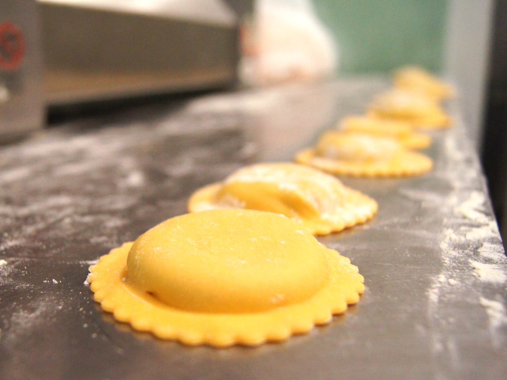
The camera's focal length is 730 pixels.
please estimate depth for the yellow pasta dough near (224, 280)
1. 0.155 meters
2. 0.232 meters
2
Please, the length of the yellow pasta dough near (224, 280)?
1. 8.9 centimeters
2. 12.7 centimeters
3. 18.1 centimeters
1
